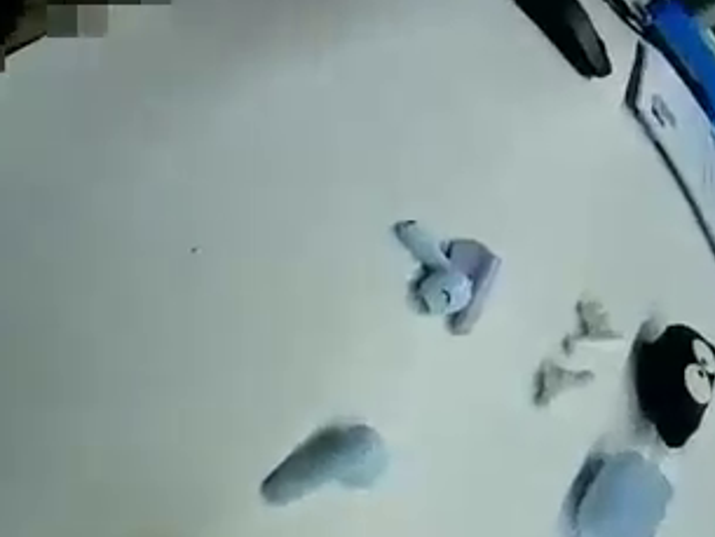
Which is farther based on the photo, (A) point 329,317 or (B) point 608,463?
(B) point 608,463

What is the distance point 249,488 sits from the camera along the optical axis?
0.391 ft

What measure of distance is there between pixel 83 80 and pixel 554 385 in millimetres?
208

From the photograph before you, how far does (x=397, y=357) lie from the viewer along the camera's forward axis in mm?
157

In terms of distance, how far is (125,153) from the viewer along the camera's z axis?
5.41 inches

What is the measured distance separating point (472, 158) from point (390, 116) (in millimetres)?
42

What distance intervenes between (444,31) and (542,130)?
0.074 m

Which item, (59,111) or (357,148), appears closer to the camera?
(59,111)

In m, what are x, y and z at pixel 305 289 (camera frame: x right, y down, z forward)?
(-0.016, 0.006, 0.149)

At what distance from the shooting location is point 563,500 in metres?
0.178

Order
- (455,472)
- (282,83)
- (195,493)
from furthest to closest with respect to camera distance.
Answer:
1. (282,83)
2. (455,472)
3. (195,493)

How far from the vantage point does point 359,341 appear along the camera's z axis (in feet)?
0.499

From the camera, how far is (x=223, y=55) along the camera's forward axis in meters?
0.171

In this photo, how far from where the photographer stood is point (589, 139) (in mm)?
296

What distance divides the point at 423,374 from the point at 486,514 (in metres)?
0.056

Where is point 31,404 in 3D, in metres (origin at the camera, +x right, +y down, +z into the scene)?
(-0.080, 0.031, 0.099)

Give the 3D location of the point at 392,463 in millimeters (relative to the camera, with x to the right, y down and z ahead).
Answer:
(12, 58, 143)

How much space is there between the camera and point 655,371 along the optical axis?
0.224 metres

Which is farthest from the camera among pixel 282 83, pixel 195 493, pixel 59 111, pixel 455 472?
pixel 282 83

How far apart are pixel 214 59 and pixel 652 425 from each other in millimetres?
273

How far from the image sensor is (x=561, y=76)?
314 millimetres

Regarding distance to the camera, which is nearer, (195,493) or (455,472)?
(195,493)

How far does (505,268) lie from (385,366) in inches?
3.03
